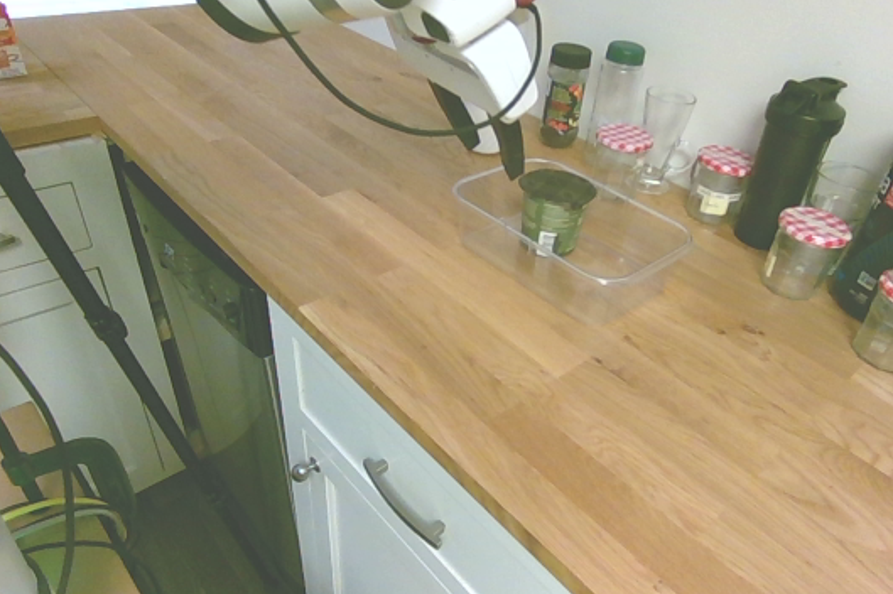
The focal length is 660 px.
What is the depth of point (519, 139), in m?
0.64
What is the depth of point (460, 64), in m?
0.58
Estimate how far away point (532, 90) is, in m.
0.56
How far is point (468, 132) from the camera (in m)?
0.72
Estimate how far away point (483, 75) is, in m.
0.54
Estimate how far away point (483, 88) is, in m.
0.57
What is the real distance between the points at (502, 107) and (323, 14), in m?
0.16
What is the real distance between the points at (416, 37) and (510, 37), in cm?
9.7
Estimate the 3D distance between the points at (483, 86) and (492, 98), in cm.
1.2
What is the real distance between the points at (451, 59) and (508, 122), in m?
0.08
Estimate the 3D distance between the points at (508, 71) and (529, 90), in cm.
2.7
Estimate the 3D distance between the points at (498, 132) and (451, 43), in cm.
11.5
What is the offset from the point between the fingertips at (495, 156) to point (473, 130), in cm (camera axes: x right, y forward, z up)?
-2.4, 1.6, 3.2
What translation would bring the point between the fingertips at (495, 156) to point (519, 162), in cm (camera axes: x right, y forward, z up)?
2.3, -4.3, -1.7
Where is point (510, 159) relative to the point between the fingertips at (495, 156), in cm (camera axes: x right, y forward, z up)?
1.4, -5.4, -1.6
